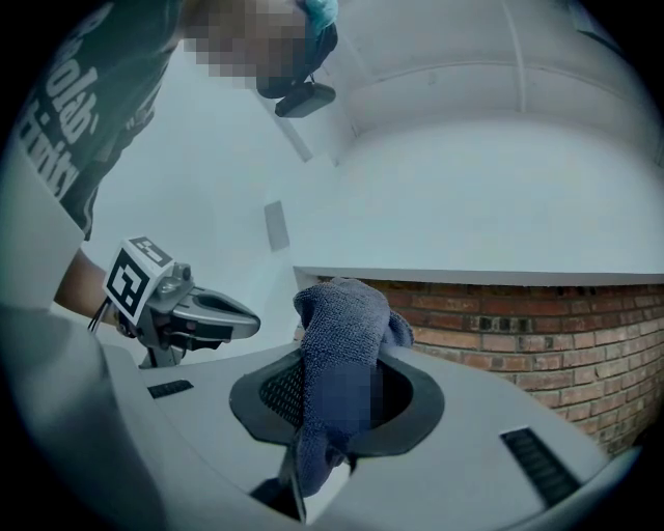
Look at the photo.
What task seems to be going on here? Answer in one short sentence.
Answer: Someone seems to be using a hand-held gripper to handle a towel.
Need to know how much deeper the point at (379,185) is than the point at (334,317). [cm] Tell me briefly.
Answer: Looks like 64.4 centimeters.
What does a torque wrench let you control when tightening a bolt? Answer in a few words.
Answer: How tightly it's turned.
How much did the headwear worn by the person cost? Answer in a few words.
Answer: Can't tell from the photo.
how far past the cloth at pixel (337,353) is the point at (320,118), depth-wise
[cm] Tell me briefly.
Answer: Just about 98.0 centimeters.
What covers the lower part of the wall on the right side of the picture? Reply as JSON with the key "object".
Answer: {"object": "bricks"}
